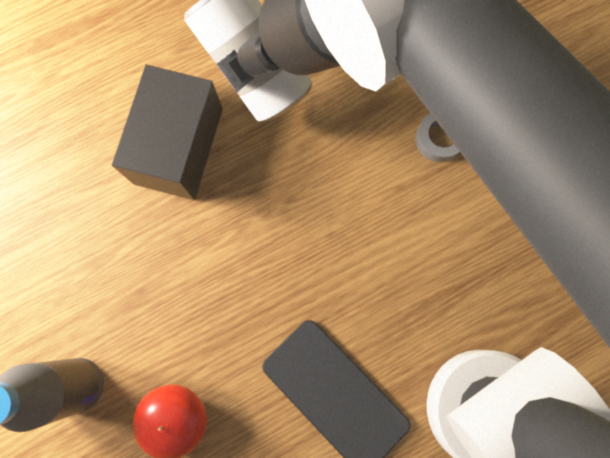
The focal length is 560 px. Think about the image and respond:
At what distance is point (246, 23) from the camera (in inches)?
19.45

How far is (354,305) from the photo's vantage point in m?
0.581

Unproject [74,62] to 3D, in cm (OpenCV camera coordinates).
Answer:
(-25.8, -18.6, 62.9)

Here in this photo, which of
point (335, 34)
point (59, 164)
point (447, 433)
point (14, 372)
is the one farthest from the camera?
point (59, 164)

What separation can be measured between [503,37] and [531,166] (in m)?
0.064

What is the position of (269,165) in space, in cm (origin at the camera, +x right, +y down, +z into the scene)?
(-3.8, -6.9, 60.8)

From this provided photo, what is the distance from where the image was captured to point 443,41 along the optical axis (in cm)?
26.7

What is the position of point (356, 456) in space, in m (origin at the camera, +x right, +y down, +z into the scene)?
(0.050, 0.221, 0.547)

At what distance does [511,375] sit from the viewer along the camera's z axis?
17.56 inches

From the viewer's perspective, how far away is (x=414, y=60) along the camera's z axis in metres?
0.284

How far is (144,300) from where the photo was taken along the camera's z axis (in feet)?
1.909

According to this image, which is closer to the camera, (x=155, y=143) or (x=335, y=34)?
(x=335, y=34)

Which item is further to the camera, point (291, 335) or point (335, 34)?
point (291, 335)

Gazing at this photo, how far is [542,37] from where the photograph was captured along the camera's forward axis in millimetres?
254

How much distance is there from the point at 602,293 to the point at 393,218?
38.7 centimetres

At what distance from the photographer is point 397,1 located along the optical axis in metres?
0.285

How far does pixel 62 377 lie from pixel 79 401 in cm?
4.2

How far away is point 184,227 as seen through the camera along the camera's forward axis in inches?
23.46

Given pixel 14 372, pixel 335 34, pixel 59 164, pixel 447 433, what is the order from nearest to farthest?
pixel 335 34
pixel 14 372
pixel 447 433
pixel 59 164

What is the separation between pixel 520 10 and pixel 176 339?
1.457 ft

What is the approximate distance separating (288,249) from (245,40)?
0.701ft

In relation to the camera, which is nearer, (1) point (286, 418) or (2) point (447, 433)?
(2) point (447, 433)

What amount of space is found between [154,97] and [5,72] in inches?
8.31
